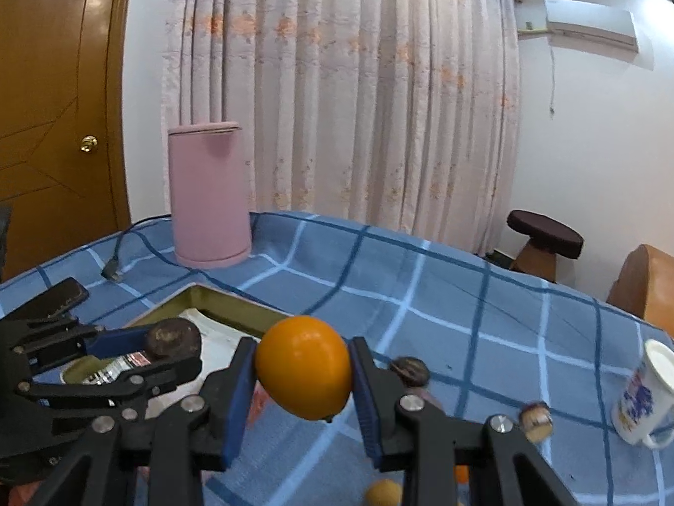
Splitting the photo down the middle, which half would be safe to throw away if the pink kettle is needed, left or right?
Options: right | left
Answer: right
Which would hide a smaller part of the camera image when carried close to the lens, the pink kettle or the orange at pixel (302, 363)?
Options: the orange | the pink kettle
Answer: the orange
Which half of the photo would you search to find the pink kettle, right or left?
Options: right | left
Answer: left
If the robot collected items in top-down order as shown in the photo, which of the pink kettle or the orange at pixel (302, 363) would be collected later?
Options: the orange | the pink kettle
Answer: the orange
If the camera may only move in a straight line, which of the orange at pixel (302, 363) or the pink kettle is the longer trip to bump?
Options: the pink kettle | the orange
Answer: the pink kettle
